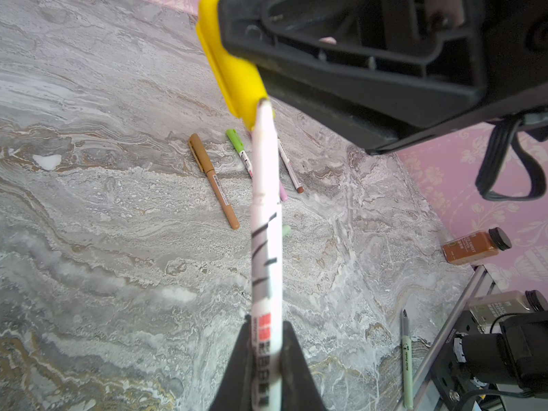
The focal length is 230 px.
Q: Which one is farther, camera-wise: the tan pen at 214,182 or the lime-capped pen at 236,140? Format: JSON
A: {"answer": "lime-capped pen"}
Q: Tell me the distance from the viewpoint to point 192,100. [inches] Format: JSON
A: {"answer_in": 14.1}
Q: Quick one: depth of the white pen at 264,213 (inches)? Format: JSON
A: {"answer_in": 2.8}
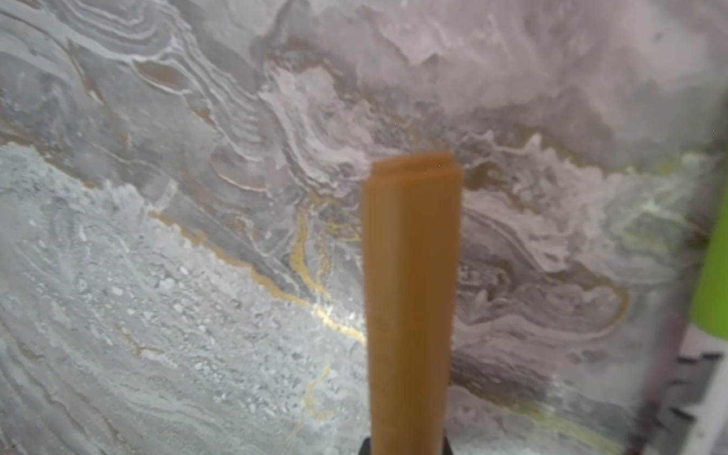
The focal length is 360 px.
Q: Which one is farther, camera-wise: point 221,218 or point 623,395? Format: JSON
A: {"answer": "point 221,218"}
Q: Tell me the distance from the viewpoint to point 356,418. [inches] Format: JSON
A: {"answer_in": 4.1}
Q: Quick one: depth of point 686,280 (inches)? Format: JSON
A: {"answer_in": 2.5}
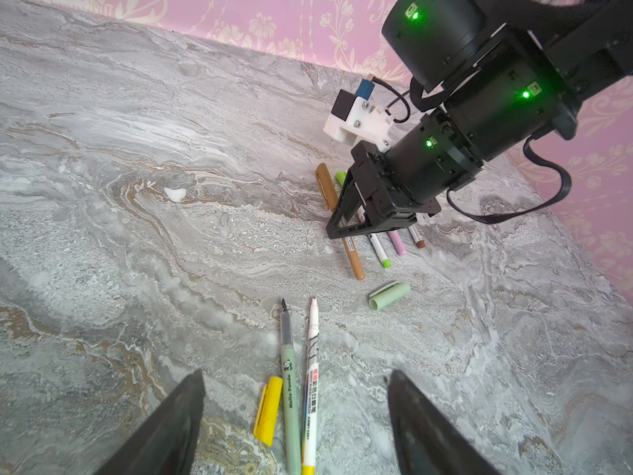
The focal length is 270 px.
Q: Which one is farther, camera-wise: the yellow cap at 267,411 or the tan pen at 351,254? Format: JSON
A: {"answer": "tan pen"}
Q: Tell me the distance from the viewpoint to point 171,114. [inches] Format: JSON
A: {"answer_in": 12.7}
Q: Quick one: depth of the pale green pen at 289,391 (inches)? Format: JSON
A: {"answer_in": 8.5}
